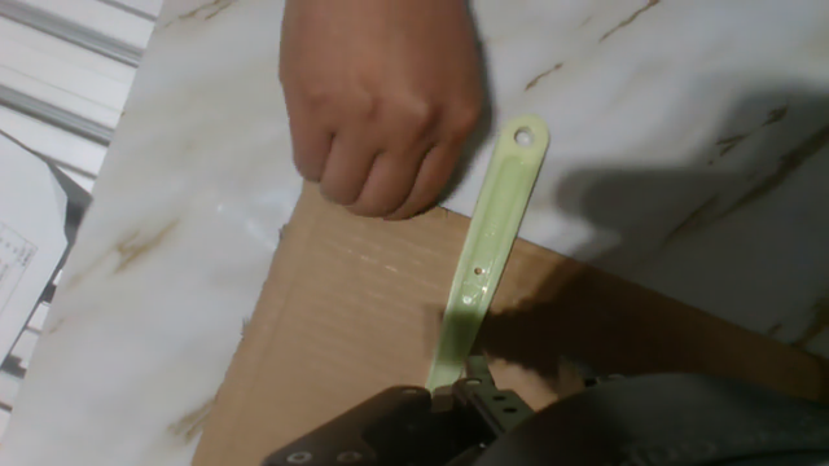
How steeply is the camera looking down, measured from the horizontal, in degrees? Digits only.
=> 86
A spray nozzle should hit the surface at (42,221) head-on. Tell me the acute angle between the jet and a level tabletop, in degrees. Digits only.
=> 88
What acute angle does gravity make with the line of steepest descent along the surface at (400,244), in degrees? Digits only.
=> 89
